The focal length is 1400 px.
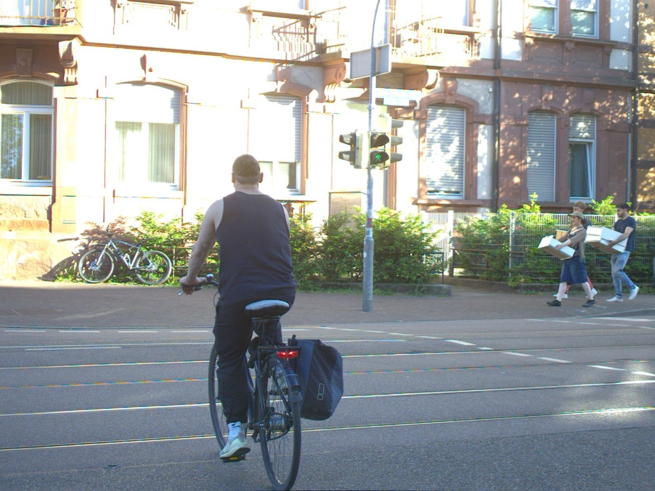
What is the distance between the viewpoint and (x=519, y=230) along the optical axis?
2688cm

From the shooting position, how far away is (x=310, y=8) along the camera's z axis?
2876 centimetres

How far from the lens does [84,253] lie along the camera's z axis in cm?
2624

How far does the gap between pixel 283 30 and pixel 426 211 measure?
4.98 meters

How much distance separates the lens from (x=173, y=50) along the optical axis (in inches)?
1063

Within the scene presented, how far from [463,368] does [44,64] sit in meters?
14.6

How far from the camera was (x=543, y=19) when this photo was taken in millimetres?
31217

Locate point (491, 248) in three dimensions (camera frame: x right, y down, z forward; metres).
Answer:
(3.24, 0.06, 27.60)

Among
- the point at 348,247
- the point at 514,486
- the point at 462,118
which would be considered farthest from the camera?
the point at 462,118

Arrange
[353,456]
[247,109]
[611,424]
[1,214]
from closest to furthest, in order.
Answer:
[353,456]
[611,424]
[1,214]
[247,109]

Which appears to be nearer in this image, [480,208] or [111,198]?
[111,198]

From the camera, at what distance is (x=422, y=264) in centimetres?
2546

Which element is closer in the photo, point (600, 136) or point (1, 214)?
point (1, 214)

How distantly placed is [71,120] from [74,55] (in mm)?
1389

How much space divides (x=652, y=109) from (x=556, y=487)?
2637cm

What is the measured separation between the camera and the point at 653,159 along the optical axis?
108ft

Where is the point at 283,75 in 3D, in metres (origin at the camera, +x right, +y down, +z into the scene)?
(-0.88, -3.41, 28.34)

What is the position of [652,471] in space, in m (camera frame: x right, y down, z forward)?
(1.90, 1.32, 8.21)

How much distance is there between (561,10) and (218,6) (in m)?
8.61

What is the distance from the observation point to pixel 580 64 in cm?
3166

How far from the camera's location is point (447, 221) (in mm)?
26019

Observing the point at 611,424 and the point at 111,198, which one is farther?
the point at 111,198

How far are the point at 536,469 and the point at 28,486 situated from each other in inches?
114
